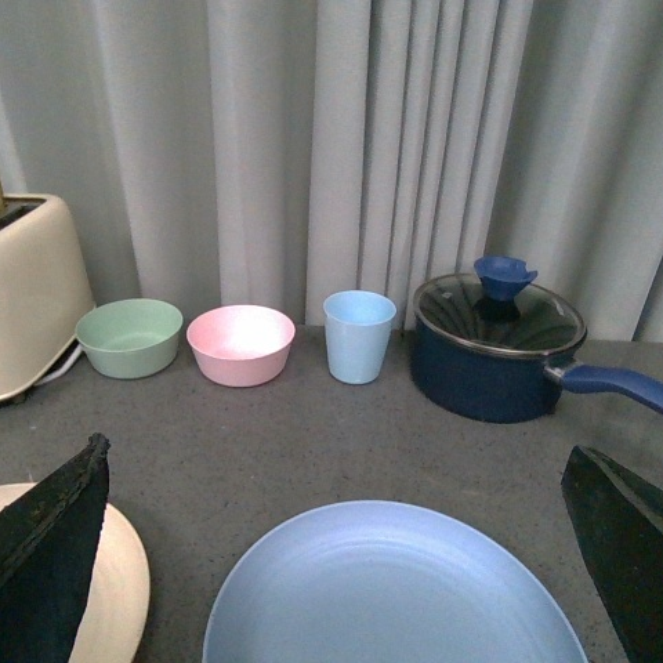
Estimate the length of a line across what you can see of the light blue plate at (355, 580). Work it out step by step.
Actual size ~ 20.7 cm
Opposite edges: (225, 582), (539, 582)
Size in the image = 539 - 225 = 314 px
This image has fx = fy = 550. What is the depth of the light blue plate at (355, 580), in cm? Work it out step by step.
Distance = focal length * actual size / size in the image = 550 * 20.7 / 314 = 36.3 cm
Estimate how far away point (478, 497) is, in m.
0.457
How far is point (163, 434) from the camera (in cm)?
52.0
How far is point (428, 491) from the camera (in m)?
0.463
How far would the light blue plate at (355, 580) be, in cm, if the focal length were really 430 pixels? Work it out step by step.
Distance = focal length * actual size / size in the image = 430 * 20.7 / 314 = 28.3 cm
